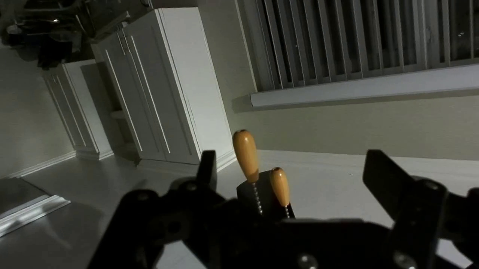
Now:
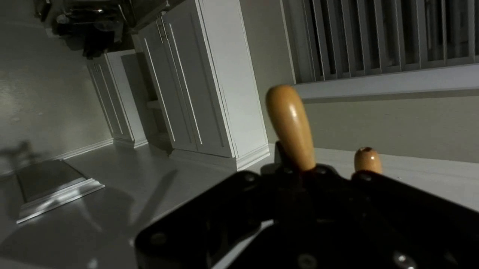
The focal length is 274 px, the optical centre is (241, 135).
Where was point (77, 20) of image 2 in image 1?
[30, 31]
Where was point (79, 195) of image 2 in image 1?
[43, 213]
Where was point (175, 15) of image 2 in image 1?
[137, 28]
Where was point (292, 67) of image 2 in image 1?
[253, 76]
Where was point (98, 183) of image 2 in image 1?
[62, 199]
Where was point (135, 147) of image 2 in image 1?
[100, 159]
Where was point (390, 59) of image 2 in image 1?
[338, 69]
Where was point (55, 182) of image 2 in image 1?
[14, 201]
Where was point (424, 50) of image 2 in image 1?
[364, 61]
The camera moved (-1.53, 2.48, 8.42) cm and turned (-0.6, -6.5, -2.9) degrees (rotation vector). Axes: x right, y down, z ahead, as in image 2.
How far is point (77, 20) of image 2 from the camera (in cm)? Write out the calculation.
Same point in image 1: (30, 31)
Lens distortion: small
Corrected for the turn = (30, 31) rotated by (0.6, 6.5, 2.9) degrees = (80, 26)
Disparity in y = 26 - 20 = 6 px, too small to triangulate
Depth: about 269.5 cm
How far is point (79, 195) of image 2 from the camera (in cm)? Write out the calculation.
Same point in image 1: (43, 213)
Lens distortion: small
Corrected for the turn = (43, 213) rotated by (0.6, 6.5, 2.9) degrees = (84, 196)
Disparity in x = 84 - 79 = 5 px, too small to triangulate
Depth: about 198.3 cm
